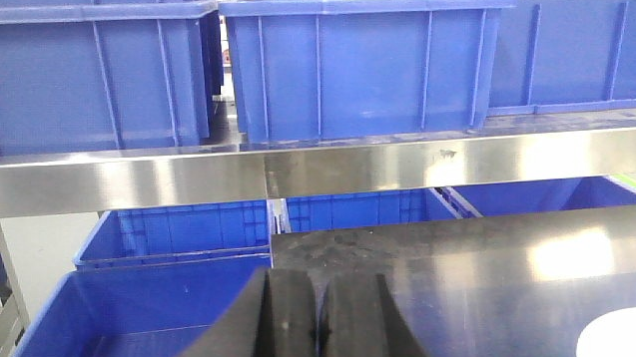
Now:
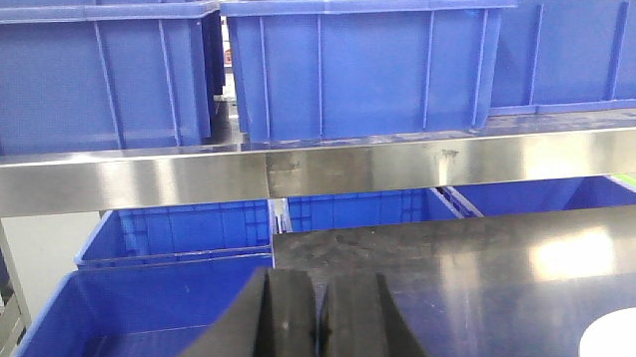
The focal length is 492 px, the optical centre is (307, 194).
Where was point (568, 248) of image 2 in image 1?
[566, 248]
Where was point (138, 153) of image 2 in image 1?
[136, 153]
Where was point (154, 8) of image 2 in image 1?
[152, 8]
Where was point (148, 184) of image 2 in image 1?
[146, 185]
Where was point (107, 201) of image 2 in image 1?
[106, 202]
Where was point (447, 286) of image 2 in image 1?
[446, 287]
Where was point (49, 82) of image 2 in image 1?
[47, 82]
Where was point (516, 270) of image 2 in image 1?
[514, 270]
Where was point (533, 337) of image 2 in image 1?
[531, 337]
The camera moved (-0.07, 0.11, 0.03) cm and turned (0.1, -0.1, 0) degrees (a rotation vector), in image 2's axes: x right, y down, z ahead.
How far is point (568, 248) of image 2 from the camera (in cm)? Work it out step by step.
In image 1: (566, 248)
Lens distortion: small
Corrected for the turn = (566, 248) rotated by (-0.1, 0.1, 0) degrees = (567, 249)
Shift in x = 567 − 568 = -1 px, too small to triangulate
Estimated depth ≈ 55.0 cm
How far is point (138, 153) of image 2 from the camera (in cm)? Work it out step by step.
In image 1: (136, 153)
Lens distortion: small
Corrected for the turn = (136, 153) rotated by (-0.1, 0.1, 0) degrees = (137, 154)
Shift in x = 137 − 138 = -1 px, too small to triangulate
Estimated depth ≈ 55.7 cm
